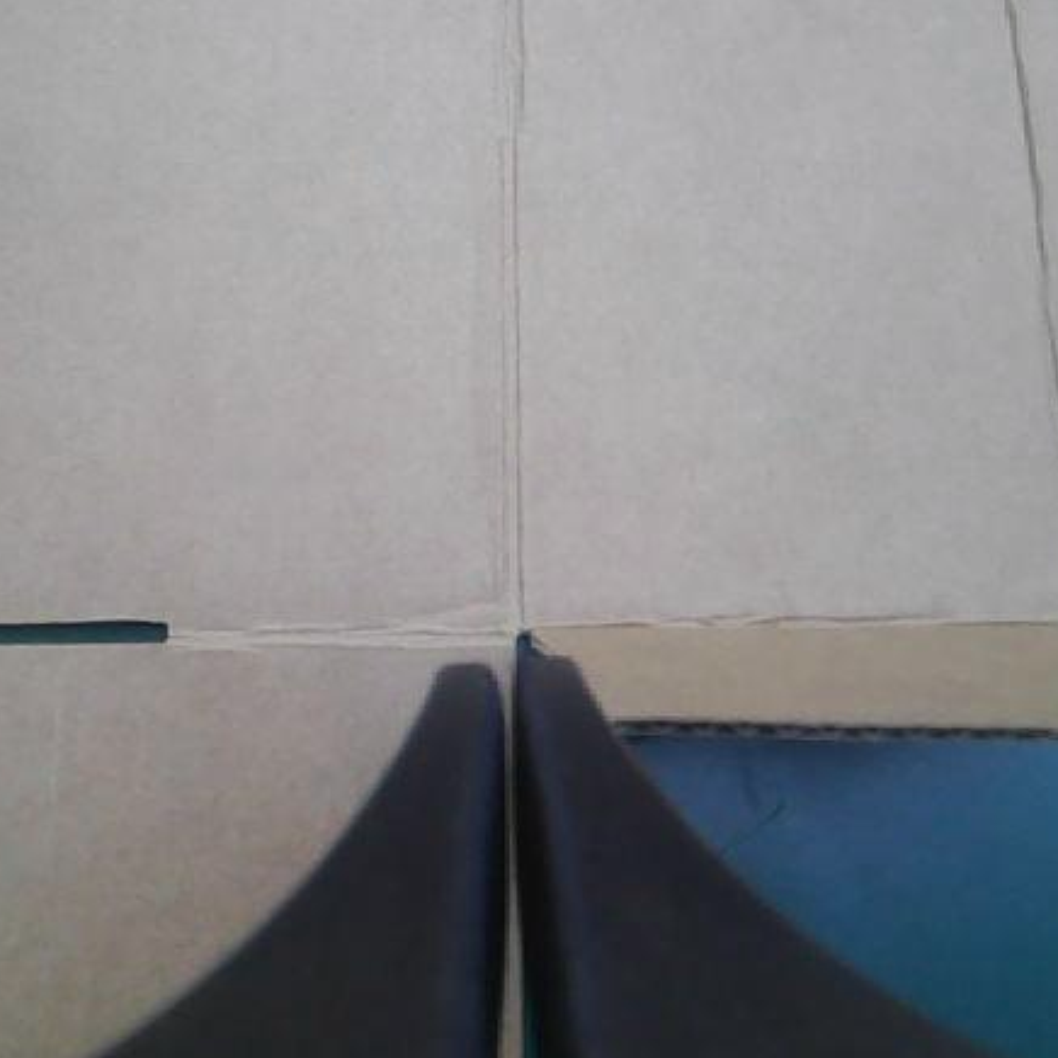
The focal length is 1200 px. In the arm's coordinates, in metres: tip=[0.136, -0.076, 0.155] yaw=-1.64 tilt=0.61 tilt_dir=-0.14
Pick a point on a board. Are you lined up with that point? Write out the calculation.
Board: pixel (212, 275)
Spot straight below the gripper: (478, 747)
Offset right in the picture ≈ -0.052 m
Offset up in the picture ≈ 0.093 m
Picture right, in the arm's axes = (cos(yaw), sin(yaw)) = (cos(-1.64), sin(-1.64)) = (-0.069, -0.998)
Picture up, in the arm's axes = (-sin(yaw), cos(yaw)) = (0.998, -0.069)
Move = offset right × picture right + offset up × picture up = -0.052 × (-0.069, -0.998) + 0.093 × (0.998, -0.069) = (0.096, 0.045) m
Target = tip + move = (0.136, -0.076) + (0.096, 0.045) = (0.232, -0.031) m
Length of the move = √(0.096² + 0.045²) = 0.106 m
Lined up (within 0.02 m)? 0.106 ≥ 0.02, so no
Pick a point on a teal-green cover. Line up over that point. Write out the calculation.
Teal-green cover: pixel (942, 884)
Spot straight below the gripper: (478, 747)
Offset right in the picture ≈ 0.078 m
Offset up in the picture ≈ -0.025 m
Picture right, in the arm's axes = (cos(yaw), sin(yaw)) = (cos(-1.64), sin(-1.64)) = (-0.069, -0.998)
Picture up, in the arm's axes = (-sin(yaw), cos(yaw)) = (0.998, -0.069)
Move = offset right × picture right + offset up × picture up = 0.078 × (-0.069, -0.998) + (-0.025) × (0.998, -0.069) = (-0.030, -0.076) m
Target = tip + move = (0.136, -0.076) + (-0.030, -0.076) = (0.106, -0.152) m
Length of the move = √((-0.030)² + (-0.076)²) = 0.082 m
Lined up before the move (within 0.02 m)? 0.082 ≥ 0.02, so no
